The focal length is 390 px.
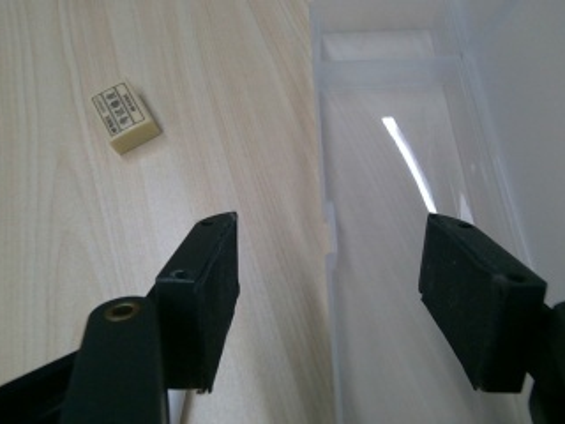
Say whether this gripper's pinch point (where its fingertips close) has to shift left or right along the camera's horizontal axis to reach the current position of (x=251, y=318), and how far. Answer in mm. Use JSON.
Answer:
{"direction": "left", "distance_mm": 24}

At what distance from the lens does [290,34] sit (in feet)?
0.717

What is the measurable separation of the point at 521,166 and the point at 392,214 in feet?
0.181

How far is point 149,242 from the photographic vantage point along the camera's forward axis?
173mm

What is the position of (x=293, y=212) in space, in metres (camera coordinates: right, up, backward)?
(0.005, 0.000, -0.175)

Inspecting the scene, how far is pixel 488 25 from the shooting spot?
172 millimetres

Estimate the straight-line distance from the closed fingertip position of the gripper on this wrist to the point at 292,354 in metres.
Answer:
0.064

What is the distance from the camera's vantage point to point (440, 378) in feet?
0.474

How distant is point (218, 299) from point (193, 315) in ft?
0.042

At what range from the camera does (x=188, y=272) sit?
7.2 centimetres

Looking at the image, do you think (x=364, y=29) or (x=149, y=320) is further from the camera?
(x=364, y=29)

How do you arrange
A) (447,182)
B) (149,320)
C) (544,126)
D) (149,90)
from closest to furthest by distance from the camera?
(149,320)
(544,126)
(447,182)
(149,90)

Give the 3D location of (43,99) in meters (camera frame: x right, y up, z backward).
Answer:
(-0.129, 0.061, -0.209)

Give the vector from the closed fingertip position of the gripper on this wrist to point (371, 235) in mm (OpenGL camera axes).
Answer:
(28, -4, -57)

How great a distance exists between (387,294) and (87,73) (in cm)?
19.6

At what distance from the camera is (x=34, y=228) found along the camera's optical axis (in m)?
0.179

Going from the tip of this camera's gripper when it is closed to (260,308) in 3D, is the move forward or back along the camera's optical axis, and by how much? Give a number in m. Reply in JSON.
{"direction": "forward", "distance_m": 0.047}

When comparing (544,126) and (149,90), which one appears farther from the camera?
(149,90)

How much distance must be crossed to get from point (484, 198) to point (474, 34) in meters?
0.083

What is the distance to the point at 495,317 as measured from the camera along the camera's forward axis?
6.9 centimetres

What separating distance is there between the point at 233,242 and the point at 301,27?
0.553ft

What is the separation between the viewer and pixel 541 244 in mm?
141

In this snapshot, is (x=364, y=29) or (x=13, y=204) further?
(x=364, y=29)

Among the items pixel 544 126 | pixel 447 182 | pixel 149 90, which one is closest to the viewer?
pixel 544 126

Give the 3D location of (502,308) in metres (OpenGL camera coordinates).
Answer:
(0.040, -0.017, -0.068)

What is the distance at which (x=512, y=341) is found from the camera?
2.74 inches

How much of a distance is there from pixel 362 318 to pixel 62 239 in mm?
138
